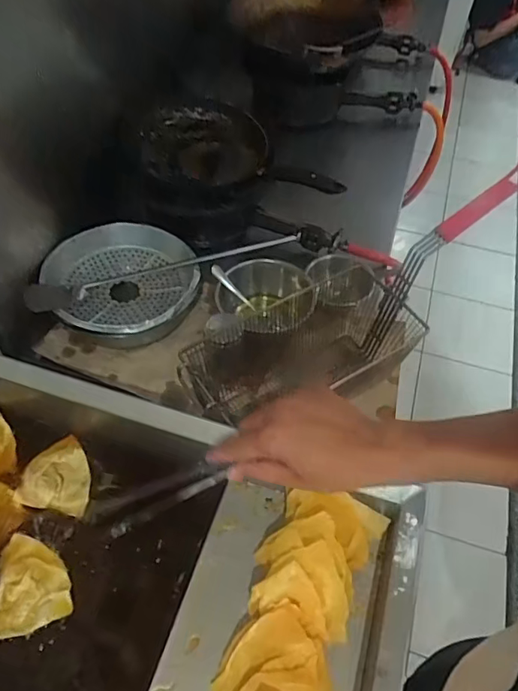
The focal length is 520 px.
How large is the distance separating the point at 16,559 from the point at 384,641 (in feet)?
1.381

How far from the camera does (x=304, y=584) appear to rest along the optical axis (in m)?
0.512

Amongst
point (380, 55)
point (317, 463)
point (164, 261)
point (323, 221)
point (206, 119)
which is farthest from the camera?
point (323, 221)

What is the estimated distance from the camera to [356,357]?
962 mm

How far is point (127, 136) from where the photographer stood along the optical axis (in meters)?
1.015

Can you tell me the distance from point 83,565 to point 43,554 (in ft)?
0.171

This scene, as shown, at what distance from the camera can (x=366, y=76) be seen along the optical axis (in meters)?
1.601

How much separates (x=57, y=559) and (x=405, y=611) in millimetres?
394

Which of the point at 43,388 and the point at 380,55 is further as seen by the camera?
the point at 380,55

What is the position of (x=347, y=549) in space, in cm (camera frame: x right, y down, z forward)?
(9.8, 22.5, 57.4)

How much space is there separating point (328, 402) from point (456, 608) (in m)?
1.150

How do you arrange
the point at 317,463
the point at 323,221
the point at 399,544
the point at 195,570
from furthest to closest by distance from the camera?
the point at 323,221, the point at 195,570, the point at 399,544, the point at 317,463

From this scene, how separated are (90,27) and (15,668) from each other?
119.2 centimetres

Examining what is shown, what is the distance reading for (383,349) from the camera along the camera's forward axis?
0.883 metres

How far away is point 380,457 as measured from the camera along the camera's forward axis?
42.5 cm

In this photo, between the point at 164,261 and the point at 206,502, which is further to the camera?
the point at 164,261

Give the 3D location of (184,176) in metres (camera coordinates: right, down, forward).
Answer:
(-0.147, -0.334, 1.026)

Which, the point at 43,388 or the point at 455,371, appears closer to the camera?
the point at 43,388

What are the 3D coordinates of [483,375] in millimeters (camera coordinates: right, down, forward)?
(772, 105, 1792)

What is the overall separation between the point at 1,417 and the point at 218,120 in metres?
0.759

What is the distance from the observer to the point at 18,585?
58.7cm

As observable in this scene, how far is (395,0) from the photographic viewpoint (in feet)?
6.945

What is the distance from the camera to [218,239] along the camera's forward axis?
1074 mm
